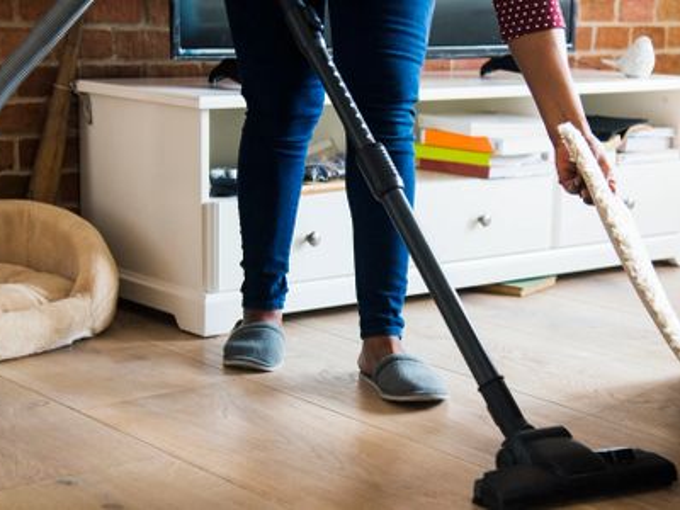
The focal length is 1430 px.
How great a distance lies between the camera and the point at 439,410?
1.99 meters

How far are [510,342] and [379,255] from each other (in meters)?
0.50

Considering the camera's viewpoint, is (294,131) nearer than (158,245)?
Yes

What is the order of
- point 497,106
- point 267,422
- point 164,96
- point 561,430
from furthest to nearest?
point 497,106
point 164,96
point 267,422
point 561,430

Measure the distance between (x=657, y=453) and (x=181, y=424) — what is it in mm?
621

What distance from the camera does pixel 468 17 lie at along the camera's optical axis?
3076 mm

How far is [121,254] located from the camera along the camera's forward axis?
2695 mm

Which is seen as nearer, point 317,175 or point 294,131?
point 294,131

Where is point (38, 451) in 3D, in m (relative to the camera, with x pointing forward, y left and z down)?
(1.77, 0.37, 0.24)

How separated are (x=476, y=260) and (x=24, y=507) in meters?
1.45

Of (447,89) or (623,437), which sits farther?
(447,89)

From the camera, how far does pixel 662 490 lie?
1650 mm

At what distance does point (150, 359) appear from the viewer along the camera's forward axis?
2282 millimetres

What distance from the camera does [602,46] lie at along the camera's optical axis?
12.0 ft

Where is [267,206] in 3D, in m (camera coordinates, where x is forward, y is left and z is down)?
(2.14, 0.11, -0.07)

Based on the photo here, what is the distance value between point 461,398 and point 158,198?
0.79m

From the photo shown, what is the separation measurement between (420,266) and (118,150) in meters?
1.26

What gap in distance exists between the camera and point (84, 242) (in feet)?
8.20

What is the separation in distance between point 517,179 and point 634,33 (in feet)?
3.21

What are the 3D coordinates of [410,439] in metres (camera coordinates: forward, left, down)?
(1.85, -0.09, 0.24)

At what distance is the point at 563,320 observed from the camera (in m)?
2.62

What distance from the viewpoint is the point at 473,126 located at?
2869 millimetres

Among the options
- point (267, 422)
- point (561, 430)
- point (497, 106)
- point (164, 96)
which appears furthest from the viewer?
point (497, 106)
